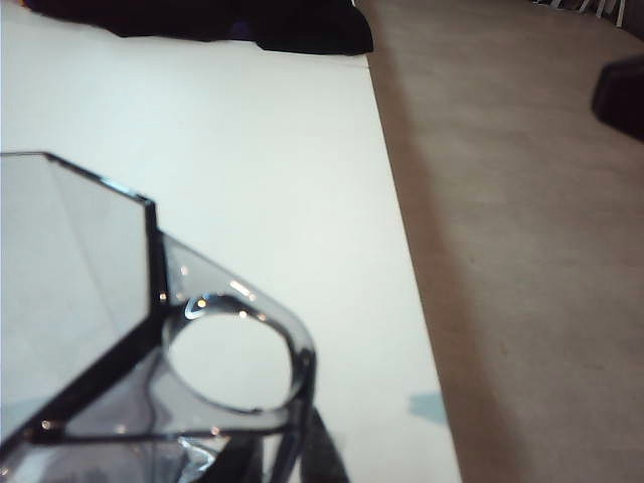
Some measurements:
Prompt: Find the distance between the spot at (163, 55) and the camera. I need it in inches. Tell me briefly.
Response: Somewhere near 16.6 inches.

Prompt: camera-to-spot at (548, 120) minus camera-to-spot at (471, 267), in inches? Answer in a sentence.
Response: The spot at (548, 120) is 34.1 inches farther back.

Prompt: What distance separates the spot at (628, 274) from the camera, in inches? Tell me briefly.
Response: Looks like 54.9 inches.

